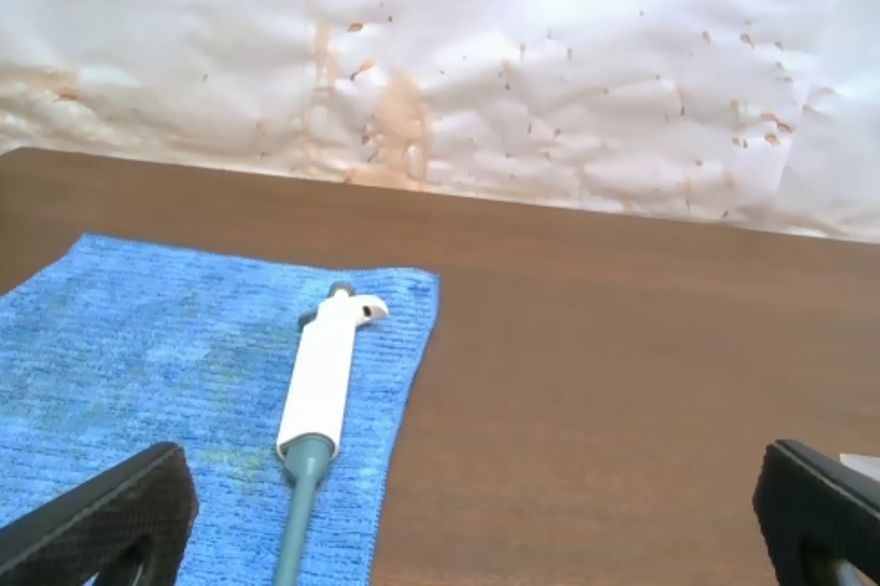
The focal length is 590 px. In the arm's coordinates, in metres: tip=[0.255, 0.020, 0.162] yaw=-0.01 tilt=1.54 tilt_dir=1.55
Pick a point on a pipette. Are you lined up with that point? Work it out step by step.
Pipette: pixel (318, 386)
Going straight down, the gripper lands: below the picture
Gap right in the picture ≈ -0.078 m
Gap up in the picture ≈ 0.183 m
Picture right, in the arm's axes = (cos(yaw), sin(yaw)) = (cos(-0.01), sin(-0.01)) = (1.000, -0.010)
Picture up, in the arm's axes = (-sin(yaw), cos(yaw)) = (0.010, 1.000)
Move = gap right · picture right + gap up · picture up = -0.078 · (1.000, -0.010) + 0.183 · (0.010, 1.000) = (-0.076, 0.184) m
New position = tip + move = (0.255, 0.020) + (-0.076, 0.184) = (0.179, 0.204) m
Length of the move = √((-0.076)² + 0.184²) = 0.199 m
Lined up (within 0.02 m)? 0.199 ≥ 0.02, so no
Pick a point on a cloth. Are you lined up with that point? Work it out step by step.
Cloth: pixel (125, 357)
Going straight down, the gripper lands: below the picture
Gap right in the picture ≈ -0.206 m
Gap up in the picture ≈ 0.208 m
Picture right, in the arm's axes = (cos(yaw), sin(yaw)) = (cos(-0.01), sin(-0.01)) = (1.000, -0.010)
Picture up, in the arm's axes = (-sin(yaw), cos(yaw)) = (0.010, 1.000)
Move = gap right · picture right + gap up · picture up = -0.206 · (1.000, -0.010) + 0.208 · (0.010, 1.000) = (-0.204, 0.210) m
New position = tip + move = (0.255, 0.020) + (-0.204, 0.210) = (0.051, 0.230) m
Length of the move = √((-0.204)² + 0.210²) = 0.293 m
Lined up (within 0.02 m)? 0.293 ≥ 0.02, so no
